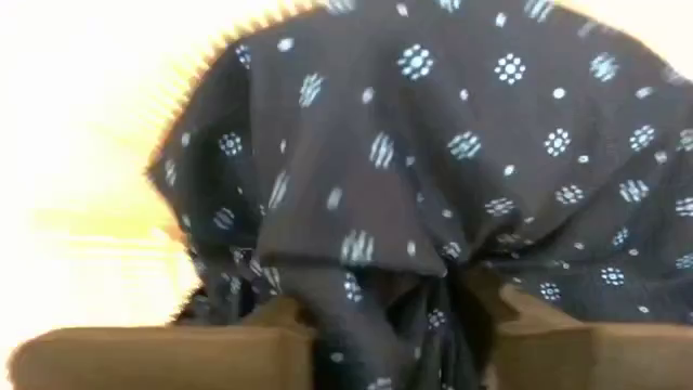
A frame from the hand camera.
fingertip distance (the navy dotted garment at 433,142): 4 cm
